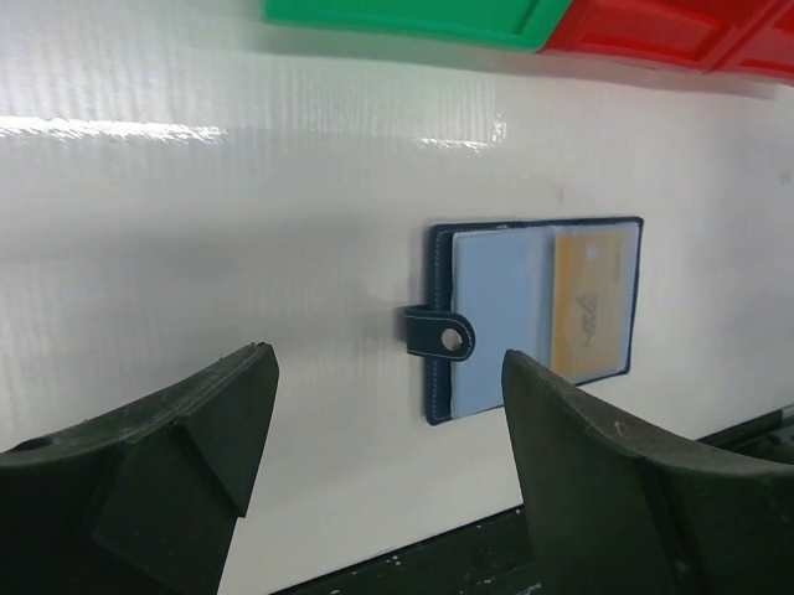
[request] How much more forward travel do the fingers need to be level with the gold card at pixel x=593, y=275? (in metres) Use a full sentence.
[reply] To be level with the gold card at pixel x=593, y=275, the gripper must still advance 0.109 m.
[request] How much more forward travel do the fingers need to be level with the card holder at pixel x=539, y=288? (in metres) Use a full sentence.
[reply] To be level with the card holder at pixel x=539, y=288, the gripper must still advance 0.092 m.
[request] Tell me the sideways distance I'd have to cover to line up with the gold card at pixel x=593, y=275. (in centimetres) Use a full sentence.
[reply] Centering the tool tip on the gold card at pixel x=593, y=275 calls for a sideways translation of 11.4 cm to the right.
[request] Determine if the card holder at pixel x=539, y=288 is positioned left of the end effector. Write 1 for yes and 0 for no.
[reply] 0
